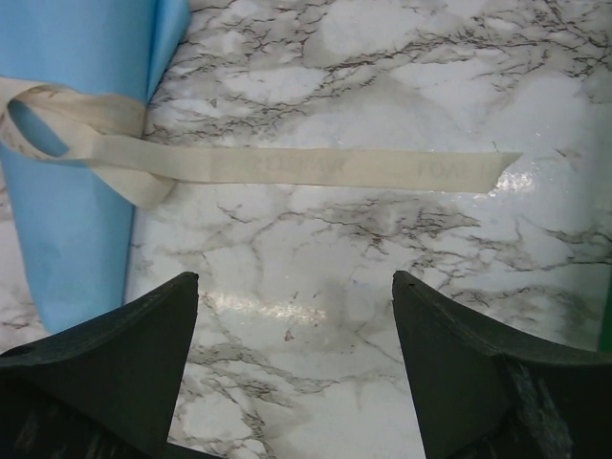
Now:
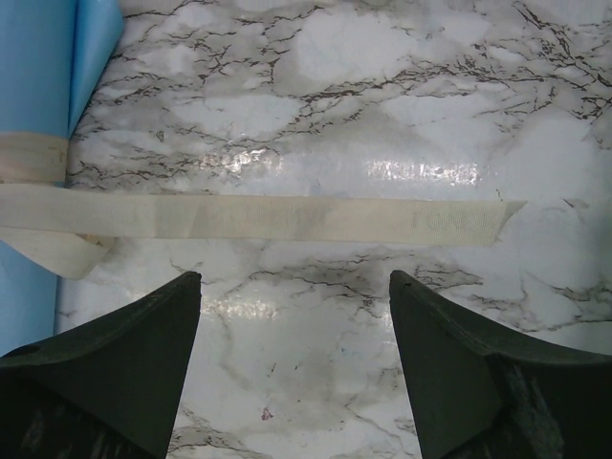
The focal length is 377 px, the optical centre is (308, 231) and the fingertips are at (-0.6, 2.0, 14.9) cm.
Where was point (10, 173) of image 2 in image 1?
[104, 124]
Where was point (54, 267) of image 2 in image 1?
[130, 197]
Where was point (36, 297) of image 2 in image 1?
[116, 224]
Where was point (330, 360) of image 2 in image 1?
[343, 290]
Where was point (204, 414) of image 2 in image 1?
[237, 333]
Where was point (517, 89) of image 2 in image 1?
[512, 53]
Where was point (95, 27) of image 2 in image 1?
[168, 19]
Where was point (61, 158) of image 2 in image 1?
[140, 117]
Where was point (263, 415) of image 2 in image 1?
[285, 336]
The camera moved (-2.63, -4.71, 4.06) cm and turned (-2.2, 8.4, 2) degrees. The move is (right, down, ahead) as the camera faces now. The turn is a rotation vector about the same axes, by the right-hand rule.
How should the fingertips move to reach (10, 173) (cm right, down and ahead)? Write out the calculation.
In image 1: (104, 124)
Lens distortion: small
Without the rotation = (104, 124) rotated by (2.2, -8.4, -2) degrees = (18, 106)
Shift in y = 106 - 173 = -67 px
Pixels from centre = 106 - 231 = -125 px
Depth = (focal length * move down - pixels from centre * move ahead) / shift = (377 * (-4.71) - (-125) * 4.06) / (-67) = (-1775.67 - (-507.5)) / (-67) = -1268.17 / (-67) = 18.9 cm
Right of the camera: about -15.2 cm
Down from the camera: about -3.0 cm
Offset = (right, down, depth) - fingertips = (-15.2, -3.0, 18.9) - (-0.6, 2.0, 14.9) = (-14.6, -5.0, 4.0) cm
Between the fingers? no
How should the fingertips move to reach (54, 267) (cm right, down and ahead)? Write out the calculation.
In image 1: (130, 197)
Lens distortion: small
Without the rotation = (130, 197) rotated by (2.2, -8.4, -2) degrees = (54, 187)
Shift in y = 187 - 267 = -80 px
Pixels from centre = 187 - 231 = -44 px
Depth = (focal length * move down - pixels from centre * move ahead) / shift = (377 * (-4.71) - (-44) * 4.06) / (-80) = (-1775.67 - (-178.64)) / (-80) = -1597.03 / (-80) = 20.0 cm
Right of the camera: about -13.7 cm
Down from the camera: about 1.9 cm
Offset = (right, down, depth) - fingertips = (-13.7, 1.9, 20.0) - (-0.6, 2.0, 14.9) = (-13.1, -0.1, 5.1) cm
Between the fingers? no
